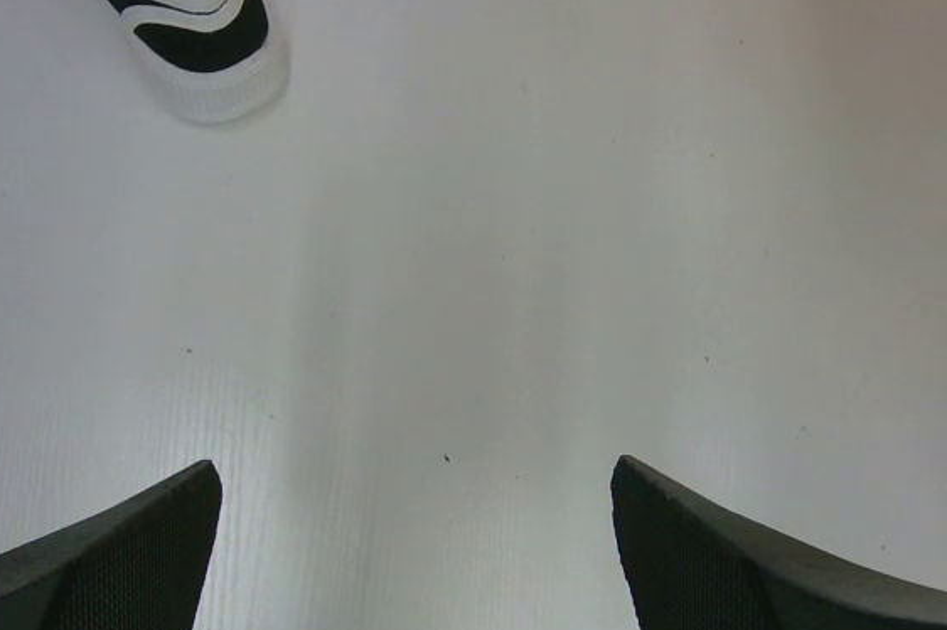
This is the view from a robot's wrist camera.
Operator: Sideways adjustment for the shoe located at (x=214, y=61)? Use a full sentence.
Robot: To be in line with the shoe located at (x=214, y=61), the fingertips should slide 102 mm to the left.
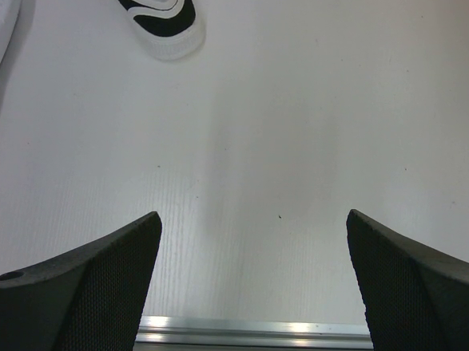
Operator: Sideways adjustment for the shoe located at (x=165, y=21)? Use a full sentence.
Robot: To be in line with the shoe located at (x=165, y=21), the fingertips should slide 91 mm to the left.
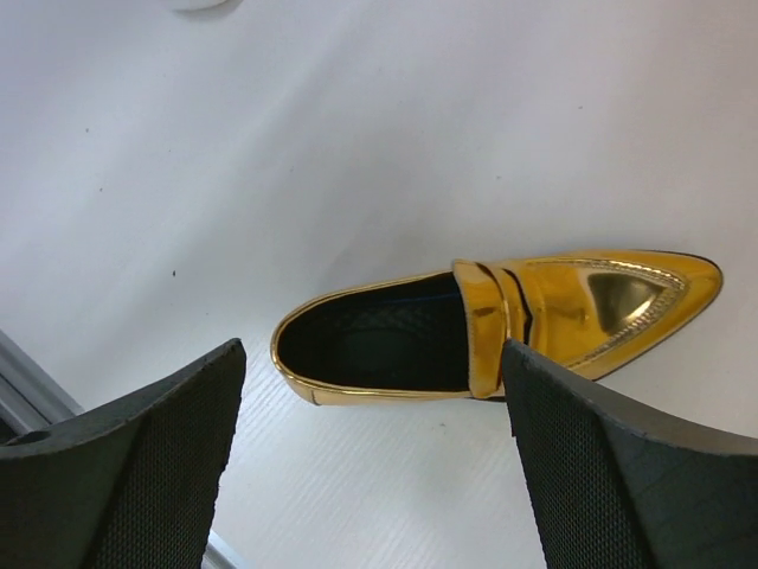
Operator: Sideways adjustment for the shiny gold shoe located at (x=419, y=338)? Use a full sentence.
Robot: To be in line with the shiny gold shoe located at (x=419, y=338), the fingertips should slide 28 mm to the right.
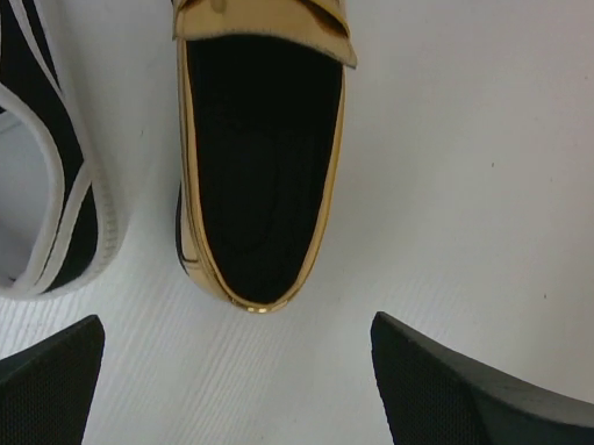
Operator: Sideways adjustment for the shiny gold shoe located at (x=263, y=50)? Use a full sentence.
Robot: To be in line with the shiny gold shoe located at (x=263, y=50), the fingertips should slide 13 mm to the right.
